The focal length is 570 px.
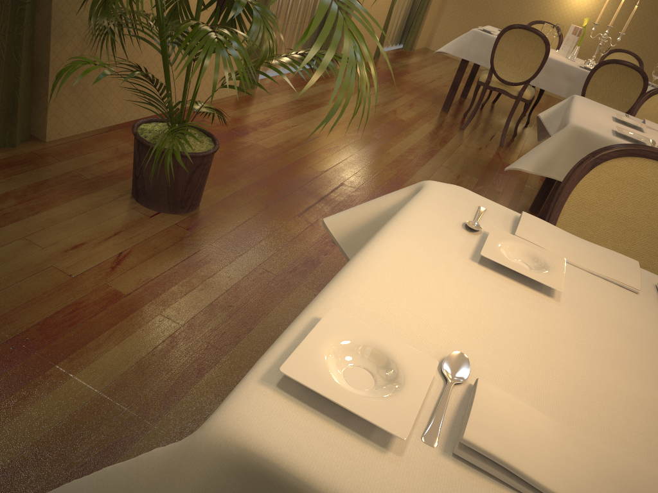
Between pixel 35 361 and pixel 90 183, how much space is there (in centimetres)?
106

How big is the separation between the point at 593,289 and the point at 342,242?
1.83 feet

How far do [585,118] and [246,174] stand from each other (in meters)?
1.70

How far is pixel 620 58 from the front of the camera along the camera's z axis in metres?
5.78

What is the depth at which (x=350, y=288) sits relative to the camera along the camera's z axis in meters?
0.87

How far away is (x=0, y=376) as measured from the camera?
146 cm

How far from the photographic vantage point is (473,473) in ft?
2.06

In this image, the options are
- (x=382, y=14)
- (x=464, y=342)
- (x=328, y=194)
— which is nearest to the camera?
(x=464, y=342)

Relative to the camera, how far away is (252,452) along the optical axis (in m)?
0.57

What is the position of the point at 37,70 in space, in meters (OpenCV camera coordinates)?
(-1.26, -0.76, 2.46)

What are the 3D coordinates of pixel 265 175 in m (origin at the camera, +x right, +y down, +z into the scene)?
(-0.33, -0.37, 2.97)

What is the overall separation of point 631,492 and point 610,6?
828 centimetres

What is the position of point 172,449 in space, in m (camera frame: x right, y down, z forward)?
(-0.16, 0.21, 0.59)

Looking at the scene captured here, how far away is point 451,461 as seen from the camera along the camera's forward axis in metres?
0.63

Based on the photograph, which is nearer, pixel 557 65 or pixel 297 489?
pixel 297 489

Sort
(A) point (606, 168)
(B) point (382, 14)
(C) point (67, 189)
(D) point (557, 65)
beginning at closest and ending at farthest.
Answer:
(A) point (606, 168) → (C) point (67, 189) → (D) point (557, 65) → (B) point (382, 14)

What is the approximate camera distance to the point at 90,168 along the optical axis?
2.50 metres

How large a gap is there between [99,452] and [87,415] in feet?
0.39

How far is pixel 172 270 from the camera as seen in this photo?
2.05m

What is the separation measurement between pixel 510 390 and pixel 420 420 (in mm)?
170

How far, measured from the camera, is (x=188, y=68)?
2219 mm

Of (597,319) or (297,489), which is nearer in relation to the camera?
(297,489)

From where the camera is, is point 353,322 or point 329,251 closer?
point 353,322
